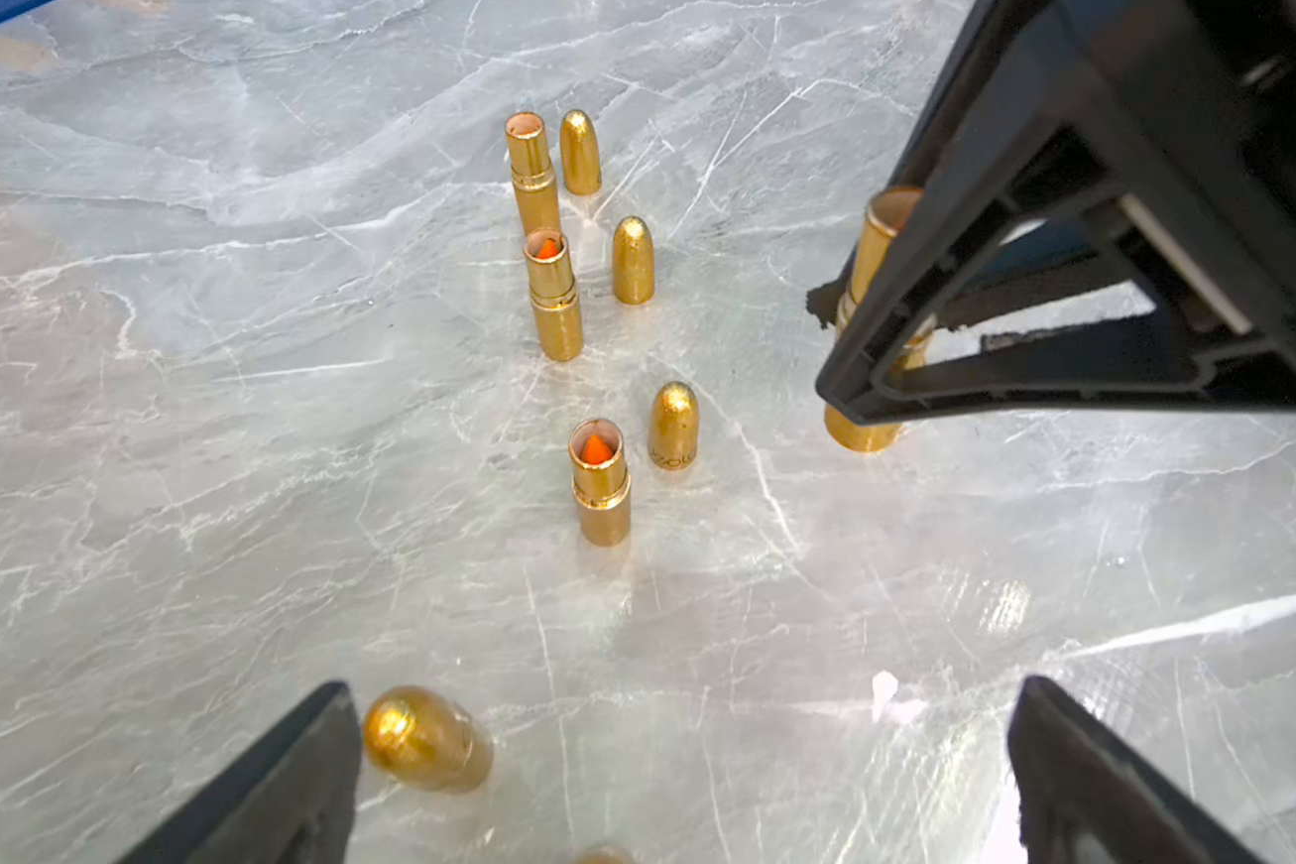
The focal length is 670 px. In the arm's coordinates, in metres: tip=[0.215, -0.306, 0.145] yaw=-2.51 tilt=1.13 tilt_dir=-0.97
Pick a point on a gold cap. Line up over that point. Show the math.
Gold cap: at (673, 408)
Spot straight below the gripper: (664, 802)
Error right in the picture ≈ 0.000 m
Error up in the picture ≈ 0.105 m
Picture right, in the arm's axes = (cos(yaw), sin(yaw)) = (cos(-2.51), sin(-2.51)) = (-0.807, -0.590)
Picture up, in the arm's axes = (-sin(yaw), cos(yaw)) = (0.590, -0.807)
Move = error right × picture right + error up × picture up = 0.000 × (-0.807, -0.590) + 0.105 × (0.590, -0.807) = (0.062, -0.085) m
Goal = tip + move = (0.215, -0.306) + (0.062, -0.085) = (0.277, -0.391) m
Distance to move = √(0.062² + (-0.085)²) = 0.105 m
Lined up before moving (within 0.02 m)? 0.105 ≥ 0.02, so no
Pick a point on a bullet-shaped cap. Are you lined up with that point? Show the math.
Bullet-shaped cap: at (574, 135)
Spot straight below the gripper: (664, 802)
Error right in the picture ≈ -0.048 m
Error up in the picture ≈ 0.244 m
Picture right, in the arm's axes = (cos(yaw), sin(yaw)) = (cos(-2.51), sin(-2.51)) = (-0.807, -0.590)
Picture up, in the arm's axes = (-sin(yaw), cos(yaw)) = (0.590, -0.807)
Move = error right × picture right + error up × picture up = -0.048 × (-0.807, -0.590) + 0.244 × (0.590, -0.807) = (0.183, -0.169) m
Goal = tip + move = (0.215, -0.306) + (0.183, -0.169) = (0.398, -0.475) m
Distance to move = √(0.183² + (-0.169)²) = 0.249 m
Lined up (within 0.02 m)? 0.249 ≥ 0.02, so no
